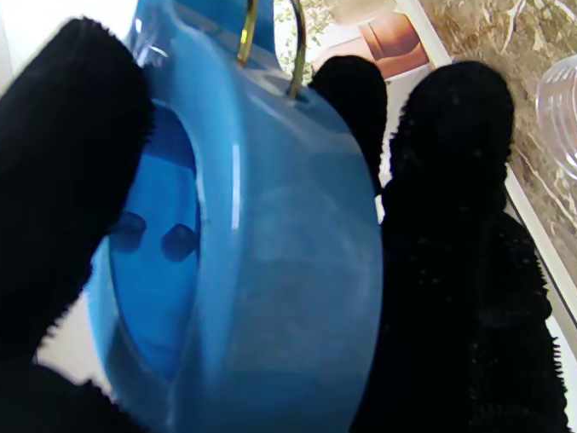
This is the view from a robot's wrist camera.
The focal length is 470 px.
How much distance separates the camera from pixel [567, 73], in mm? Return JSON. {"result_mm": 171}
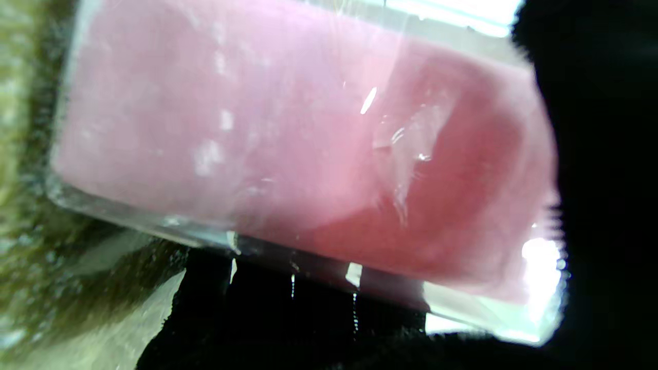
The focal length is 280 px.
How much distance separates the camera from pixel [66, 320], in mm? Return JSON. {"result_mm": 82}
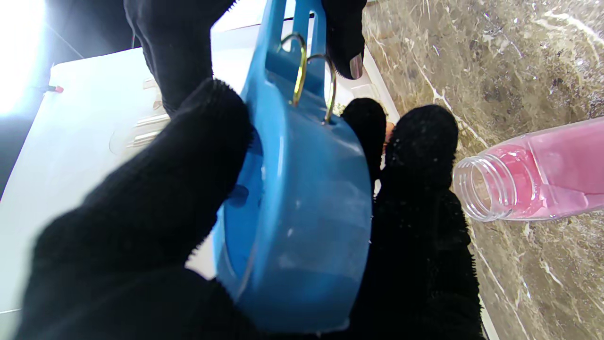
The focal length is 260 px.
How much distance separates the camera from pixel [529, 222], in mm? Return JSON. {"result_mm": 303}
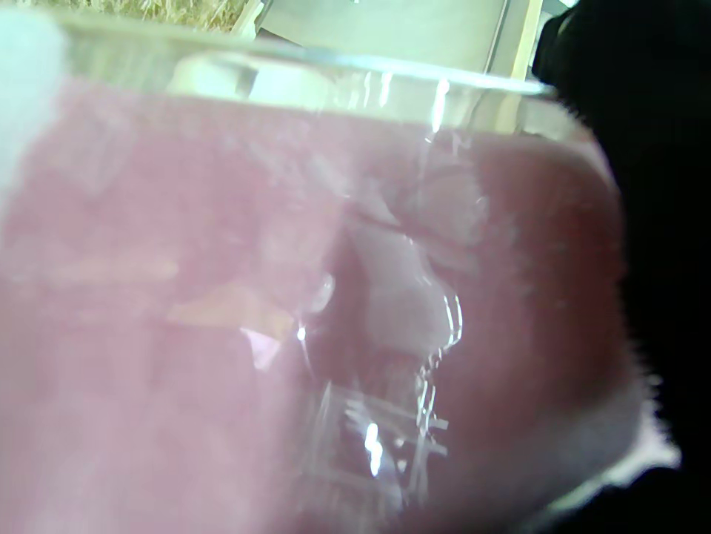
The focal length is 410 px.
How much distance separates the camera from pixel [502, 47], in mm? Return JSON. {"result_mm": 712}
